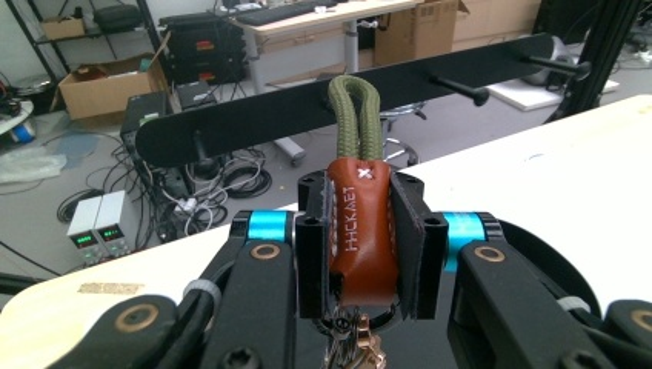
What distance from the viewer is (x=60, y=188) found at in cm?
165.0

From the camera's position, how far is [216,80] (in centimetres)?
256.6

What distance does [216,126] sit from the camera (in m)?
0.159

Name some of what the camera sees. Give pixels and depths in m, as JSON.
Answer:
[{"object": "key fob", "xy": [362, 231], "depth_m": 0.088}]

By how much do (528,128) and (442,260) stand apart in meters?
2.120

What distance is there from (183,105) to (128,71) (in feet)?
3.343

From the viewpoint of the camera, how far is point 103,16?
2.194 meters

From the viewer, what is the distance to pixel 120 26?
2.249 meters

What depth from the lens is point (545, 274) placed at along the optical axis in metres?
0.282

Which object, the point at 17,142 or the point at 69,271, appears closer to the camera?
the point at 69,271

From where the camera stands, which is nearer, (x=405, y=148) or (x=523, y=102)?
(x=405, y=148)

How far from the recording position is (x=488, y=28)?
2804 millimetres

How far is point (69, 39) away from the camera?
2.227 metres

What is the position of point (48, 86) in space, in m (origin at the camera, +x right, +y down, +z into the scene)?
(-1.907, -0.672, 2.272)

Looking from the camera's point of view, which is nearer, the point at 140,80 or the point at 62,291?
the point at 62,291

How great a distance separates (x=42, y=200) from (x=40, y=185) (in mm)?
156

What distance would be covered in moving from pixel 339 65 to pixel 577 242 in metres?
1.798

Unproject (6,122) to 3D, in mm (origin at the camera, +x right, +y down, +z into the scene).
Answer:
(-1879, -368, 1953)
